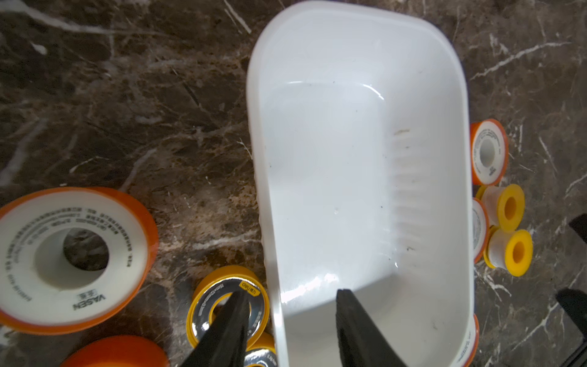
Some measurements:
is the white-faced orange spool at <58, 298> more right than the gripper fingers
no
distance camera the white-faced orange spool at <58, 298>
4.2 inches
